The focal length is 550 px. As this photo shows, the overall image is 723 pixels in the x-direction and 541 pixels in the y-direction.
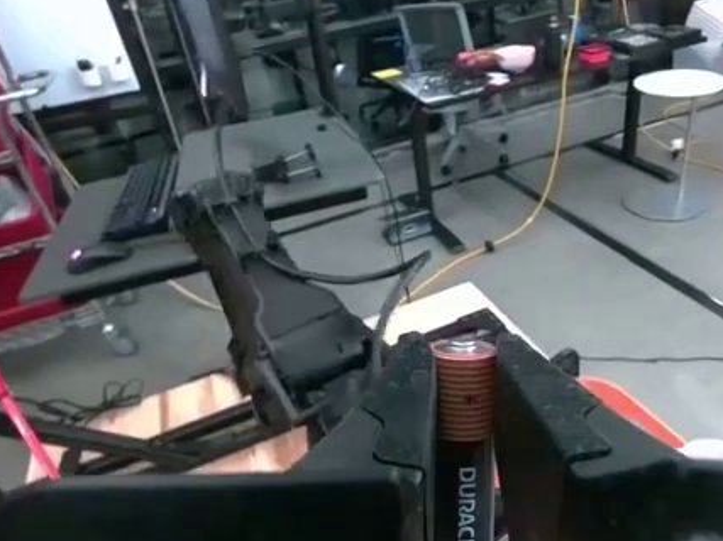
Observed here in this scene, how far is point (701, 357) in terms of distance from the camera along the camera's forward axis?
1910mm

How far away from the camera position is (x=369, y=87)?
441.2 cm

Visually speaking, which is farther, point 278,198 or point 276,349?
point 278,198

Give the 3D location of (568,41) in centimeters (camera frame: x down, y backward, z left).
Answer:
(-111.7, -256.7, -100.5)

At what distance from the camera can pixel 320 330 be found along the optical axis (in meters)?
0.388

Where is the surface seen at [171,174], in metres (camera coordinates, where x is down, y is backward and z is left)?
(-0.262, -1.545, 0.514)

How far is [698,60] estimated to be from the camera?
2.812m

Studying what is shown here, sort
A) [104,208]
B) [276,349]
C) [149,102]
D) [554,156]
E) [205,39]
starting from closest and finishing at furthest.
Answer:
[276,349] < [205,39] < [104,208] < [149,102] < [554,156]

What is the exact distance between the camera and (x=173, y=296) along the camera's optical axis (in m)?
2.745

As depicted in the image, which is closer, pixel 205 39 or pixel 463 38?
pixel 205 39

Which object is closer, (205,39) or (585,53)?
(205,39)

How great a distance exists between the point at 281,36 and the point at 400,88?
44.40 inches

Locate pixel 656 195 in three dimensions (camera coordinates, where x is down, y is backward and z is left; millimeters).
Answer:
(-423, -2919, -1649)

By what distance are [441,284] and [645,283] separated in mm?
917

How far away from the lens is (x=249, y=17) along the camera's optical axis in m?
3.465

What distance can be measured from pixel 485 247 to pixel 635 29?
56.74 inches

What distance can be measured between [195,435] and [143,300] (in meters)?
2.091

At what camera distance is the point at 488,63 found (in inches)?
106.13

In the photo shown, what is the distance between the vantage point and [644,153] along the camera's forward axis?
3360 millimetres

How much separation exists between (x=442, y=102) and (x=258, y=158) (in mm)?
1282

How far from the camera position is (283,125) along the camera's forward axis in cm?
159.1

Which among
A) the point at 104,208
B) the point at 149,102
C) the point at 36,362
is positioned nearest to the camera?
the point at 104,208

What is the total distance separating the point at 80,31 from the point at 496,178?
2367mm
